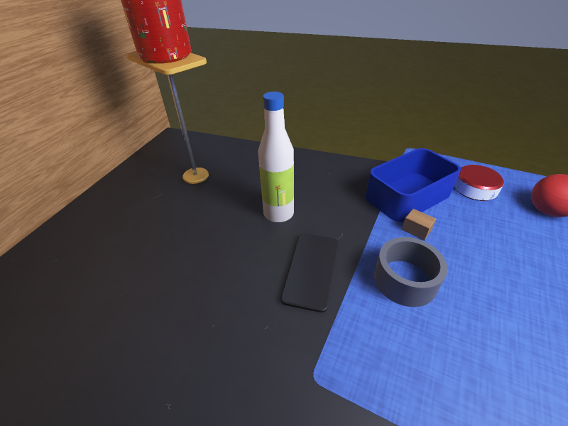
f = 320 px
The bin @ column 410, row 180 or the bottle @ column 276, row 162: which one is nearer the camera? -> The bottle
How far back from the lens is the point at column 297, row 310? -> Around 46.0 centimeters
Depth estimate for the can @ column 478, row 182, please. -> Around 61.7 centimeters
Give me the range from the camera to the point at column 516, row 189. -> Around 65.5 centimeters
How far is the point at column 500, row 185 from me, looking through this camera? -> Around 61.1 centimeters
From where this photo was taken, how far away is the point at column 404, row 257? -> Around 51.5 centimeters
